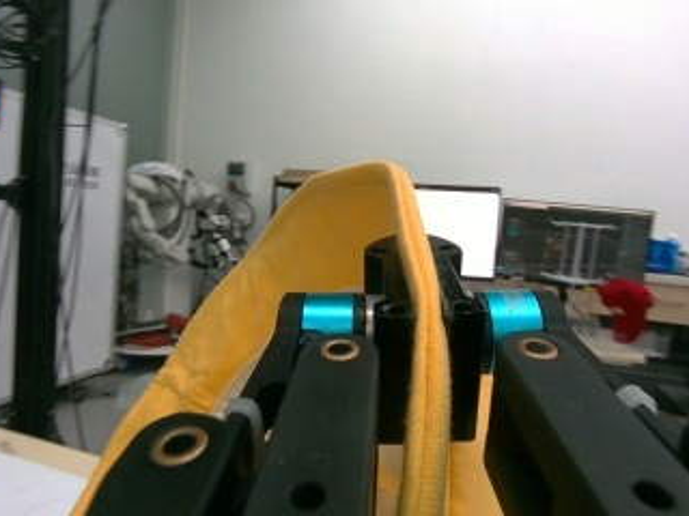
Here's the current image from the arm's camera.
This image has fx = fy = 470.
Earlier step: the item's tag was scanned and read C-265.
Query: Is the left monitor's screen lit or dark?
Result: The left monitor's screen is lit up bright white.
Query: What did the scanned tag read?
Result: C-265
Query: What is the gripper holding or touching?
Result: Yellow-orange fabric
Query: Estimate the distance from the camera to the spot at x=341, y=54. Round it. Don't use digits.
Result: Three hundred forty-four centimetres
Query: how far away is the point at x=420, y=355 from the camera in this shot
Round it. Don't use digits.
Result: Eight centimetres
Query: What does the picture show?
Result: A black gripper with teal parts is at a piece of yellow-orange fabric in a lab, with monitors and a white robot arm in the background.
